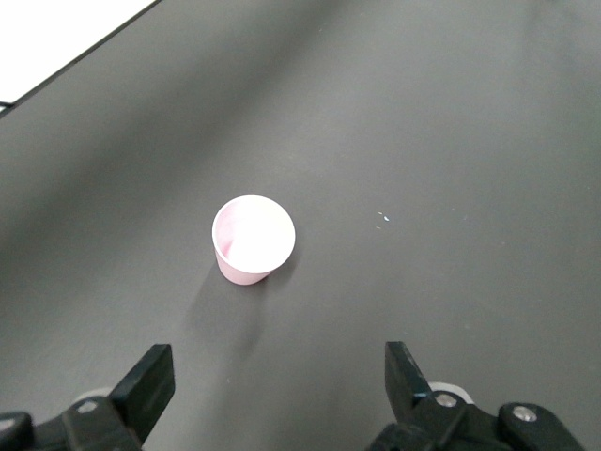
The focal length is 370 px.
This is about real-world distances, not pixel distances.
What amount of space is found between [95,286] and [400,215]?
1.201ft

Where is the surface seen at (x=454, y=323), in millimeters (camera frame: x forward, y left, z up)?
(441, -183, -115)

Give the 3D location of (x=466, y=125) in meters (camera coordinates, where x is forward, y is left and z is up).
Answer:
(0.597, -0.268, 0.171)

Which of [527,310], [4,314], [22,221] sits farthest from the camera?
[527,310]

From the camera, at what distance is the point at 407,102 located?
0.58 meters

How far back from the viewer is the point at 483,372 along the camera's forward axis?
1.390 feet

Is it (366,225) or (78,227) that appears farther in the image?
(366,225)

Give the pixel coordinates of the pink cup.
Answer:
[252,241]

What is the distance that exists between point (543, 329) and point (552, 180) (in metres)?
0.27

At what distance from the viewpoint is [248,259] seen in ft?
1.32

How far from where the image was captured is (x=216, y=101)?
0.48 meters

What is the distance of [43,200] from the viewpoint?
0.37m

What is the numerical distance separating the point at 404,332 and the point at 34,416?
362mm

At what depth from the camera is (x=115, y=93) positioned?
447mm

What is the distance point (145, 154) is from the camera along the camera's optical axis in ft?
1.39

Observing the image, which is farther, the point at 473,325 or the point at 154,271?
the point at 473,325

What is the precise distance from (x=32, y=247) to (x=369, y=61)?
0.54 meters

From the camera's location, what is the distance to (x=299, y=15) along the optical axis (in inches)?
23.49
